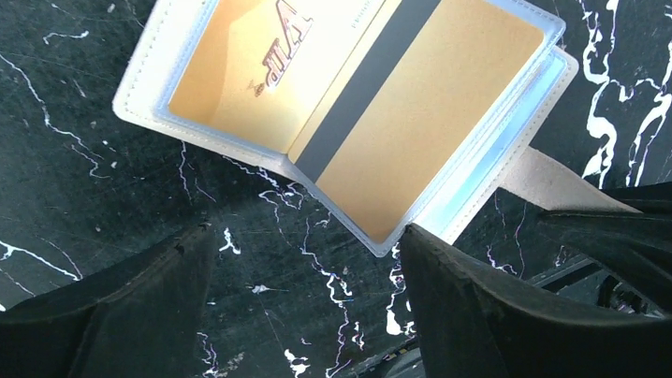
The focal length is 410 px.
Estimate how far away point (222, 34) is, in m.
0.134
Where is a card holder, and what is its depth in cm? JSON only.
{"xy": [358, 70], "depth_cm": 14.7}
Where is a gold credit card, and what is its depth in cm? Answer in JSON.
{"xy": [298, 5], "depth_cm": 13.7}
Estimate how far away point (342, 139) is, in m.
0.152
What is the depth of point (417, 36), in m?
0.134
